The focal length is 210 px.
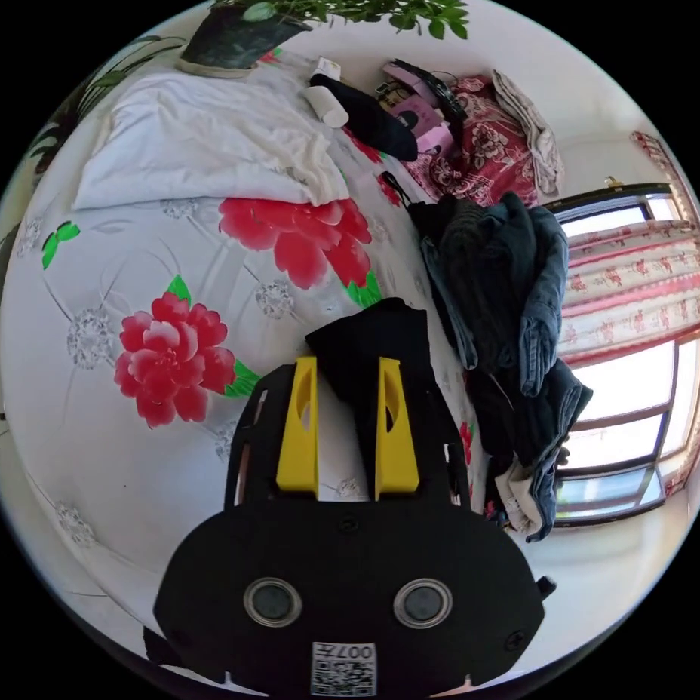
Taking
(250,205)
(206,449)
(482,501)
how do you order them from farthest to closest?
1. (482,501)
2. (250,205)
3. (206,449)

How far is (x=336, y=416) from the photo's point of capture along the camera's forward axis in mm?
216

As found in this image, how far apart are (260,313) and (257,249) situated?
66mm

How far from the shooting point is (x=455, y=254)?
0.369 metres

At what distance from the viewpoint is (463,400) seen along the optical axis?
513mm

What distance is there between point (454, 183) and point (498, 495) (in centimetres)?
131.3

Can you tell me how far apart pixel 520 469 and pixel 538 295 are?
70.1cm

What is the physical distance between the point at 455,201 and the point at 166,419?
0.724m

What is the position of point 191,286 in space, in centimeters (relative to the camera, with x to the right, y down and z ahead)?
(-12.4, -5.1, 13.7)

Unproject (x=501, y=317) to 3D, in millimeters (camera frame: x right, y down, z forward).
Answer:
(324, -72, 387)

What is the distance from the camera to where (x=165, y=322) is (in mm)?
119

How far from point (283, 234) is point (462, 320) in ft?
1.450

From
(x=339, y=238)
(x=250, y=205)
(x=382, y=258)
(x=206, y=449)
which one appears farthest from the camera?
(x=382, y=258)

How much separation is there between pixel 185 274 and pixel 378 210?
1.186ft

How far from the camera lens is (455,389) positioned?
0.481 meters

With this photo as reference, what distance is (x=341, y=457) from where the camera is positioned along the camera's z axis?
210 millimetres

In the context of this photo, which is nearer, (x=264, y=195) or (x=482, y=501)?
(x=264, y=195)

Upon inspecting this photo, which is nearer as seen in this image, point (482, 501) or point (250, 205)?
point (250, 205)

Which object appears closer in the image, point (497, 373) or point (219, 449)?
point (219, 449)

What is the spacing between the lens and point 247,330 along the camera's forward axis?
0.166 m

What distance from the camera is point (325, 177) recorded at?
218 millimetres

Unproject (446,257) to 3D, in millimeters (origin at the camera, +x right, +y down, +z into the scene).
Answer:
(199, -192, 390)

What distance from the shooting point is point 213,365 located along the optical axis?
0.141m
